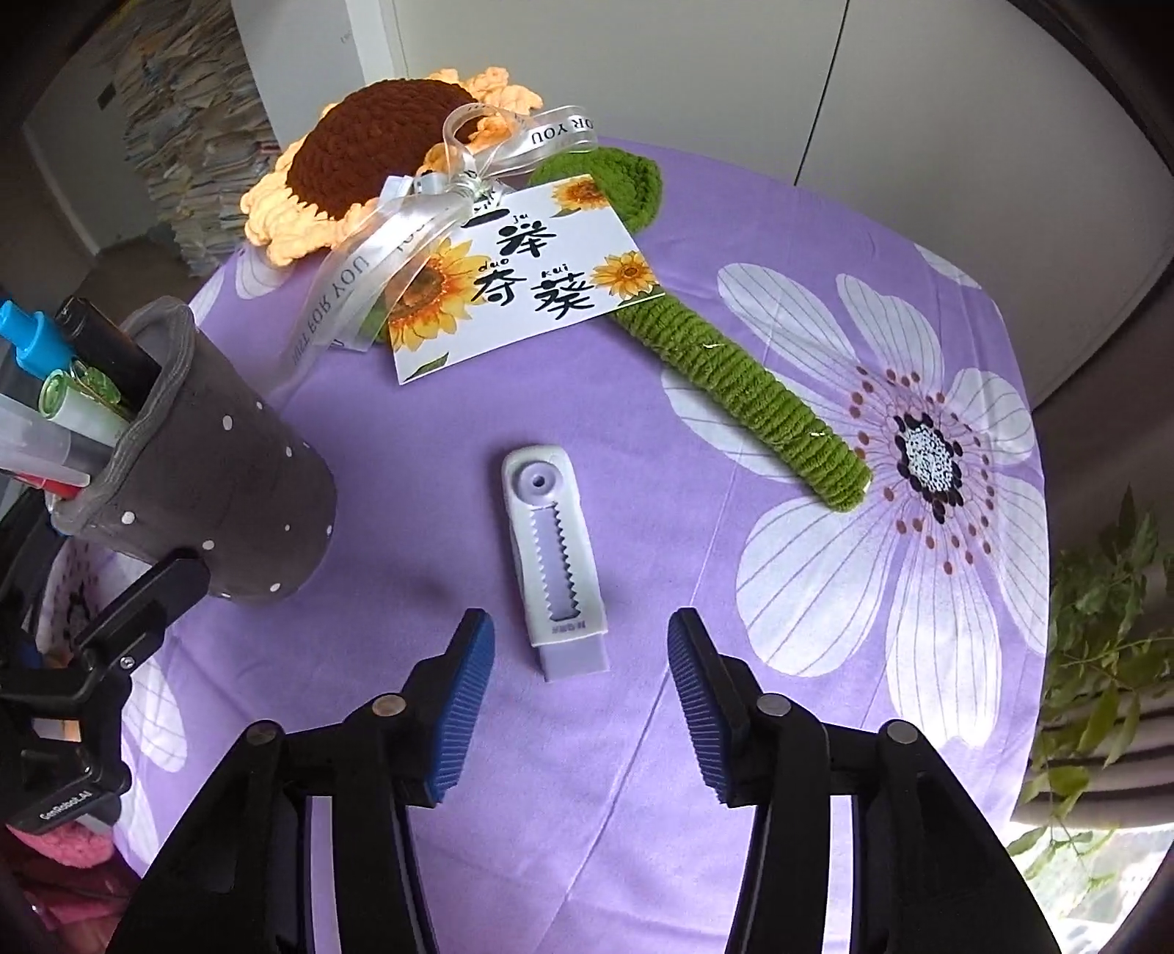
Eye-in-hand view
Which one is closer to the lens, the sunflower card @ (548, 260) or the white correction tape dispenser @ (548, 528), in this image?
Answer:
the white correction tape dispenser
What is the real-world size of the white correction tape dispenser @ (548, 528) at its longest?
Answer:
77 mm
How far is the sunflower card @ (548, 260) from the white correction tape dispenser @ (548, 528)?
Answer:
113 mm
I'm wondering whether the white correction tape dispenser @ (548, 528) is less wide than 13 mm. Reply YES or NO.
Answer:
NO
